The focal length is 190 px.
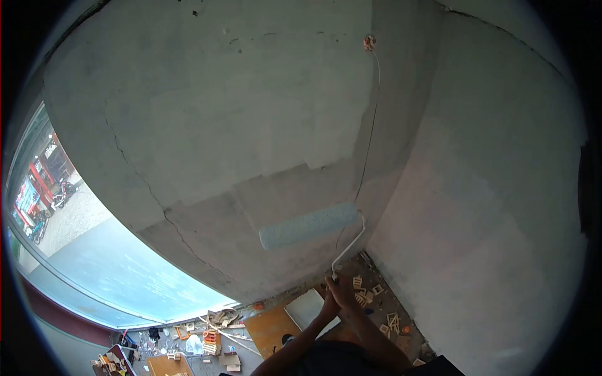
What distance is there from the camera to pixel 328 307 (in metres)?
0.491

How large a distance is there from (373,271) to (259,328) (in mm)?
1675

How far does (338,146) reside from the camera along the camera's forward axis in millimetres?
828

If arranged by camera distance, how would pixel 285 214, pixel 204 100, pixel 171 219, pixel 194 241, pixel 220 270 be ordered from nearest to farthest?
pixel 204 100 → pixel 171 219 → pixel 194 241 → pixel 285 214 → pixel 220 270

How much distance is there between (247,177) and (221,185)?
10.4 centimetres

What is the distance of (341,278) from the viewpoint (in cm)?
50.9

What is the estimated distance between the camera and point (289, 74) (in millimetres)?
490

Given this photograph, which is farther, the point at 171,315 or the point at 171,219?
the point at 171,315

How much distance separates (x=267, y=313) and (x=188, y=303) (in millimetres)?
950

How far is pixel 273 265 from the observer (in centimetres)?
142.5

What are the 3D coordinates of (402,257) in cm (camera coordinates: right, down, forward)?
(101.8, 67.6, 162.8)

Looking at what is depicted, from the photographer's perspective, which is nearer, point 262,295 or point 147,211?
point 147,211

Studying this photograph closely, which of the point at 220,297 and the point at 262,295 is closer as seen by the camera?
the point at 220,297

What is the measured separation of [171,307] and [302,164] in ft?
6.407

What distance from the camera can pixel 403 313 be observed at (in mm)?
1811

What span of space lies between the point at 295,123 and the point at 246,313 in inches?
87.23

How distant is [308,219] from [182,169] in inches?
17.32

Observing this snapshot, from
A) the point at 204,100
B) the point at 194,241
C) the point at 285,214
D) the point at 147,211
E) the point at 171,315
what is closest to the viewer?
the point at 204,100

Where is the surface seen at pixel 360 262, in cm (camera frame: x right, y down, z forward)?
(80.9, 98.0, 233.5)

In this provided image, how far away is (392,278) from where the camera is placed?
1901 mm

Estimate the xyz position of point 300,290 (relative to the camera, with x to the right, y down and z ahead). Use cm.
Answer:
(1.2, 121.9, 209.4)

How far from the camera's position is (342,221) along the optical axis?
0.427 m

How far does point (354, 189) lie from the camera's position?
114.6 cm
